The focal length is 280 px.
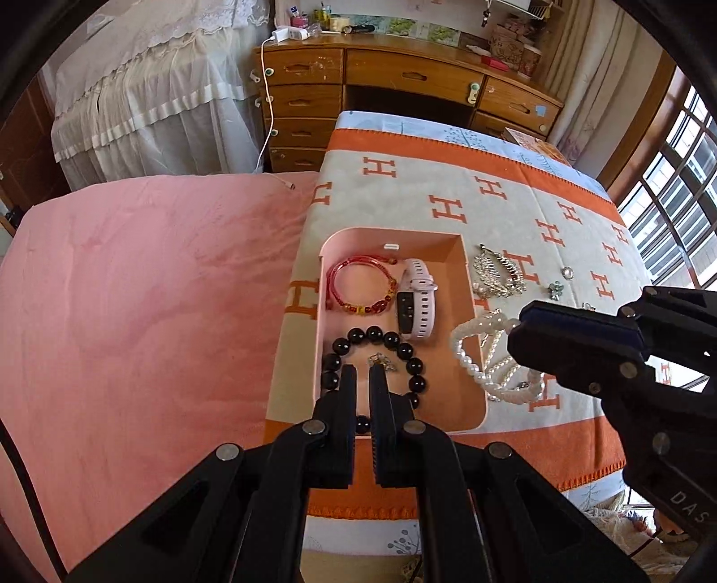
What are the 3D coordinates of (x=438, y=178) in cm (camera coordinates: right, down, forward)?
(11.8, -18.2, 35.7)

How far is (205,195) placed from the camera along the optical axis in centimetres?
50.1

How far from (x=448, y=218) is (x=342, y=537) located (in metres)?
0.360

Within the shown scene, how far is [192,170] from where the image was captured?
3.410 feet

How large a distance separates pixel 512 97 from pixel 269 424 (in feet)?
3.823

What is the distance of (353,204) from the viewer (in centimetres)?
32.1

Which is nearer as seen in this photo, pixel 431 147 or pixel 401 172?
pixel 401 172

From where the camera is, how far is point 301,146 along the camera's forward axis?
3.432 ft

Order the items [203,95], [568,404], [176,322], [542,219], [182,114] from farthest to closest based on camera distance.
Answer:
[182,114], [203,95], [176,322], [542,219], [568,404]

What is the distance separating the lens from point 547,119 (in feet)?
2.276

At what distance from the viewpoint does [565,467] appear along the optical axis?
0.621 feet

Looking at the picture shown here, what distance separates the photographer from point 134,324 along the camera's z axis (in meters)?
0.367

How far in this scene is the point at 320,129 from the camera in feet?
3.169

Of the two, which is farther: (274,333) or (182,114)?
(182,114)

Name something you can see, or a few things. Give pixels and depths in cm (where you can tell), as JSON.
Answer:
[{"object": "white pearl bracelet", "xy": [470, 345]}, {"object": "counter", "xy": [447, 179], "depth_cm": 35.8}, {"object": "long pearl strand", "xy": [511, 381]}, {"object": "pale pink watch", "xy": [416, 302], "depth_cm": 20.5}, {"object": "red cord bracelet", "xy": [359, 284]}, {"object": "pink tray", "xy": [394, 237], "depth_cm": 25.3}]

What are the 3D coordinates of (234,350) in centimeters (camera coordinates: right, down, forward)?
(-17.7, 6.5, 36.7)

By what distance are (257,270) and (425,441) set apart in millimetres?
408

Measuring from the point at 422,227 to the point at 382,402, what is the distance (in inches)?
10.29
